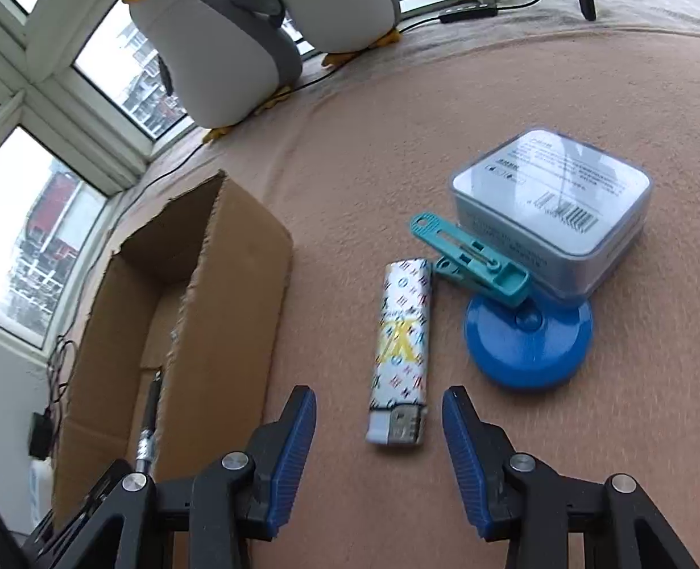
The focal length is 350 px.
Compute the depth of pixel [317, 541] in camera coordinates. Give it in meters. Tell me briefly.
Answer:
The distance between the lens and pixel [317, 541] is 0.122 m.
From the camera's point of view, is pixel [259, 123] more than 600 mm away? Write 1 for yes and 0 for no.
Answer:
0
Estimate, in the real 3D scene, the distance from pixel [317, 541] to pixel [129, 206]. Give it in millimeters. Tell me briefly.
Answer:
Measured in 3D, the distance from pixel [317, 541] to pixel [129, 206] is 637 mm.
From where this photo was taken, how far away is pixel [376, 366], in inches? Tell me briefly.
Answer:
From the lens, pixel [376, 366] is about 5.5 in away.
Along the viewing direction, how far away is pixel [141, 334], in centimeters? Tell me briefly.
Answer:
Pixel [141, 334] appears at a camera distance of 26.2 cm.
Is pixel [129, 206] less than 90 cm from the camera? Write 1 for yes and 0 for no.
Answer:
1
